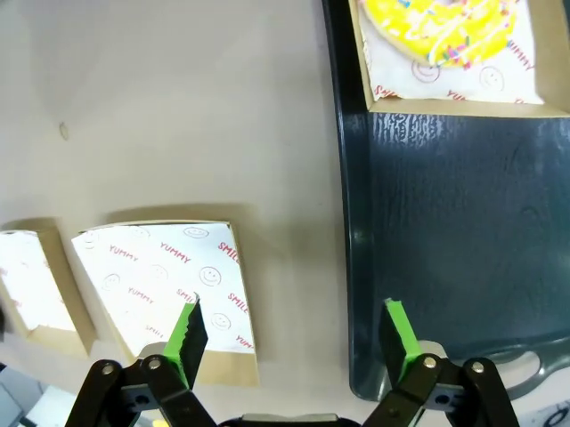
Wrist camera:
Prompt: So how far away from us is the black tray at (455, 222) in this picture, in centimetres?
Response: 19.8

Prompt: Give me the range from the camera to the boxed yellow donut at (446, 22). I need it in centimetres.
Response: 12.6

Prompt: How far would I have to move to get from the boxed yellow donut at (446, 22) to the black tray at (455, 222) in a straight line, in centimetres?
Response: 12.8

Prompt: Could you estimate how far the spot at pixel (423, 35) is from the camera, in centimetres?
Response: 13.4

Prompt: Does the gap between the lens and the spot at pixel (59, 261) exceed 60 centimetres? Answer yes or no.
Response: No.

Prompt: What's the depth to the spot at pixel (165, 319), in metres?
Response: 0.270

